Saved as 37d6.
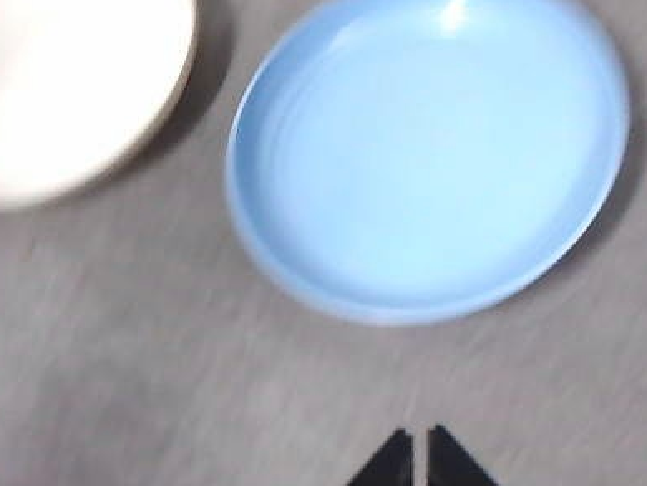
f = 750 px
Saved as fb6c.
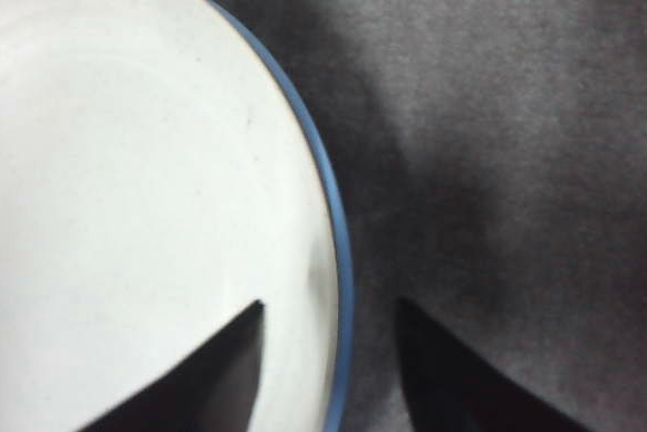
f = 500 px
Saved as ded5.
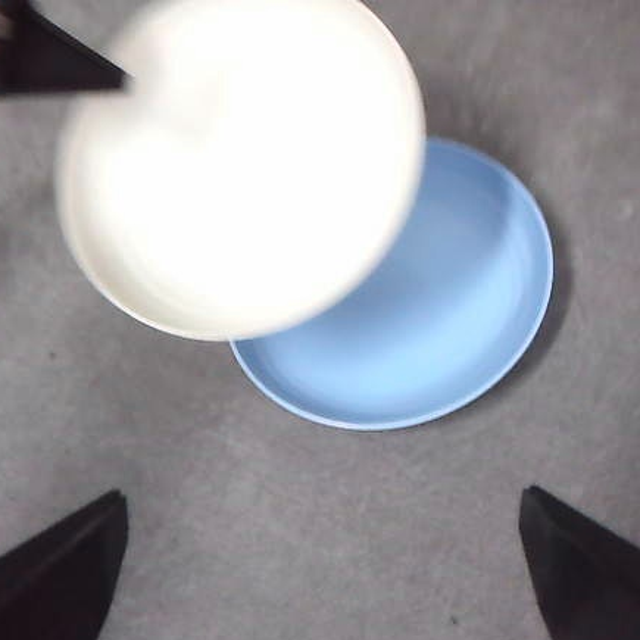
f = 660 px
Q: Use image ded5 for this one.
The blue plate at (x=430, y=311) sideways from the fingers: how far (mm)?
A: Right: 65 millimeters.
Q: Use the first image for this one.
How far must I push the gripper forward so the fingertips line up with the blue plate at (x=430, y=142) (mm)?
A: Around 283 millimeters.
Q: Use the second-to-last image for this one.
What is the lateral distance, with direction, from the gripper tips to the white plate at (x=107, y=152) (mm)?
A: Left: 75 millimeters.
